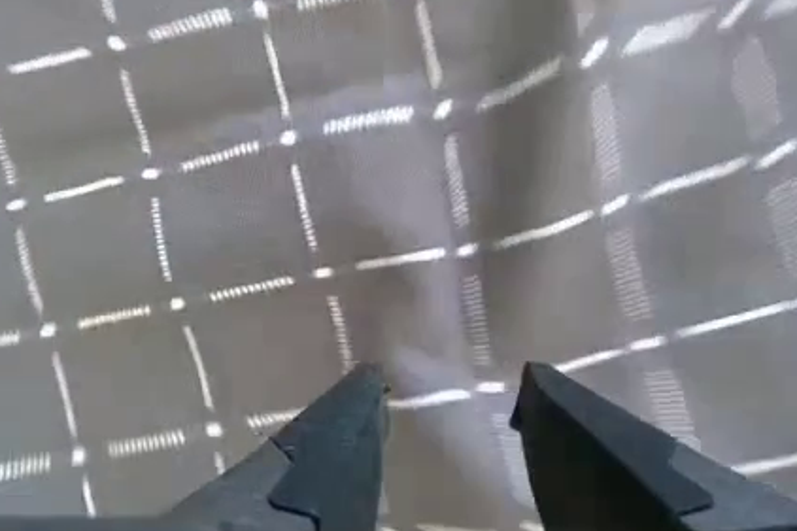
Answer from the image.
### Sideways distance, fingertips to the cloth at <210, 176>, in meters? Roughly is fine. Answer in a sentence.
The arm's lateral step to align the jaws with the cloth at <210, 176> is 0.06 m left.

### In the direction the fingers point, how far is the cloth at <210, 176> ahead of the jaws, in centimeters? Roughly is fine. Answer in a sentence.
The fingertips would draw even with the cloth at <210, 176> after a forward move of 5 cm.

